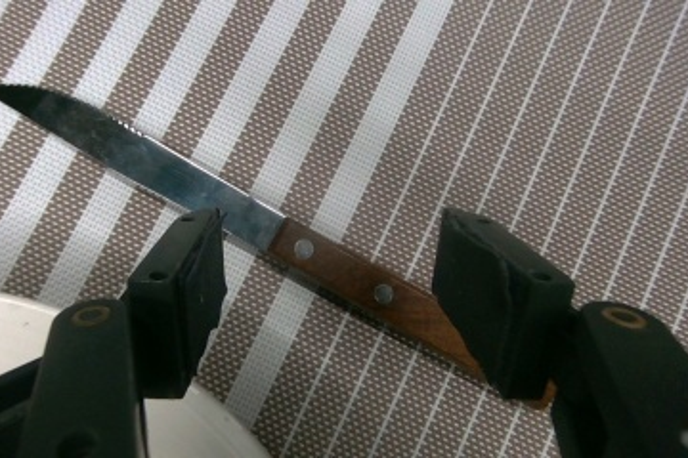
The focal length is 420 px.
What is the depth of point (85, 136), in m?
0.134
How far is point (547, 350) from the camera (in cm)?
6.9
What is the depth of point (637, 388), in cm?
5.2
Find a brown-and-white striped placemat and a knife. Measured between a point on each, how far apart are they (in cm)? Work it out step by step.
Brown-and-white striped placemat: pixel (375, 109), depth: about 14.1 cm
Knife: pixel (373, 289), depth: about 12.7 cm
Offset across the image: about 5.9 cm
Depth offset = 14.1 - 12.7 = 1.4 cm
Distance = sqrt(offset across the image^2 + depth offset^2) = sqrt(5.9^2 + 1.4^2) = 6.1 cm
